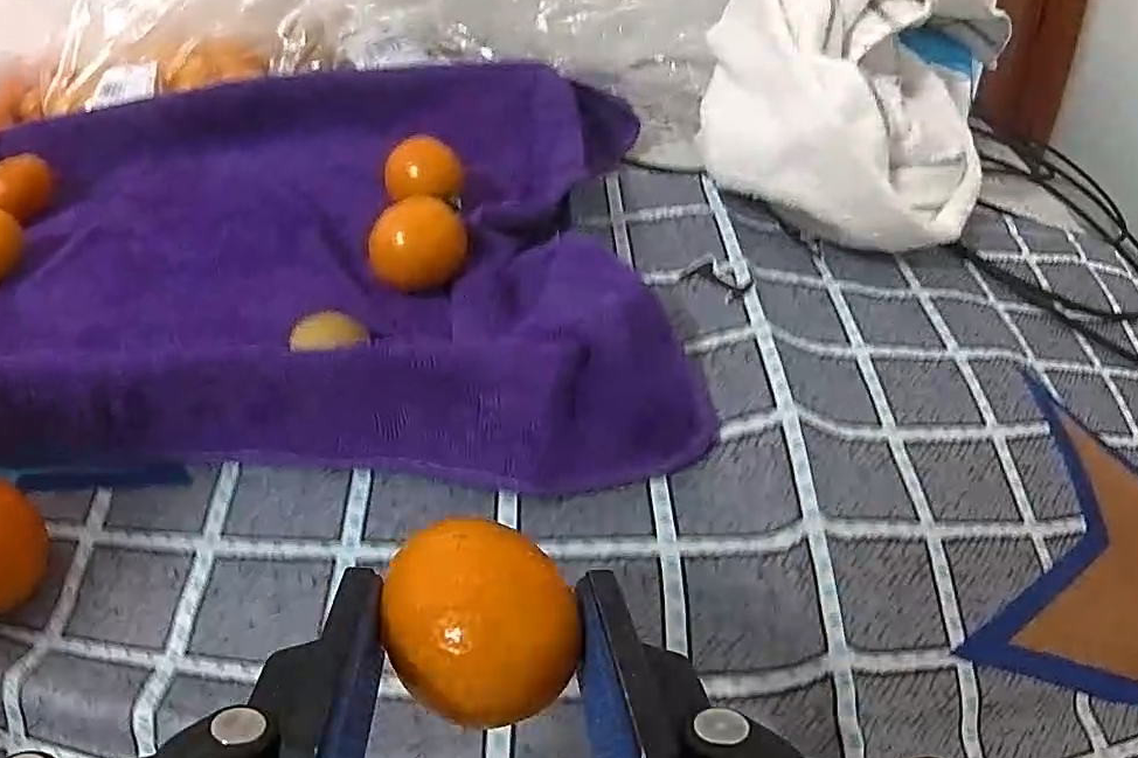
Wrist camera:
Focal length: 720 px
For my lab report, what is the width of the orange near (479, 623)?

3.0 cm

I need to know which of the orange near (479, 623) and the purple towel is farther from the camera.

the purple towel

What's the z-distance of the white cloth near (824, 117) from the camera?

23.7 cm

